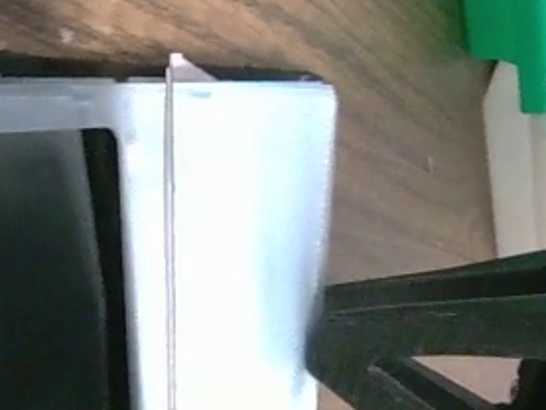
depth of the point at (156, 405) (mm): 131
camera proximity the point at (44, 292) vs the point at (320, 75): point at (44, 292)
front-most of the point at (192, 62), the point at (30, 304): point at (30, 304)
